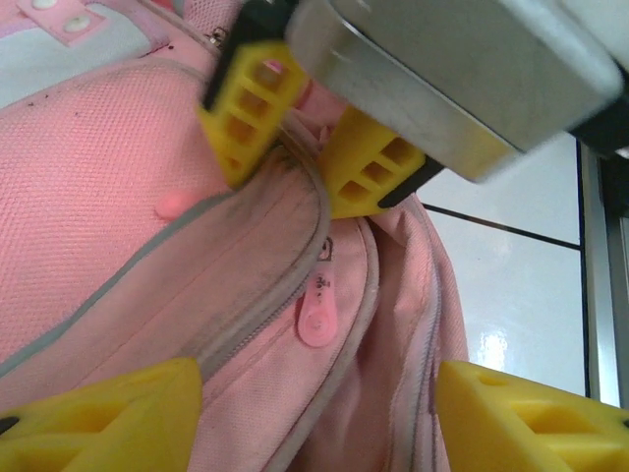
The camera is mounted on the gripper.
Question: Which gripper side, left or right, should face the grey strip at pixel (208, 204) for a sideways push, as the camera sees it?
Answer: left

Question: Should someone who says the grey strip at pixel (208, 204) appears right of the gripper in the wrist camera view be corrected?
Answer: yes

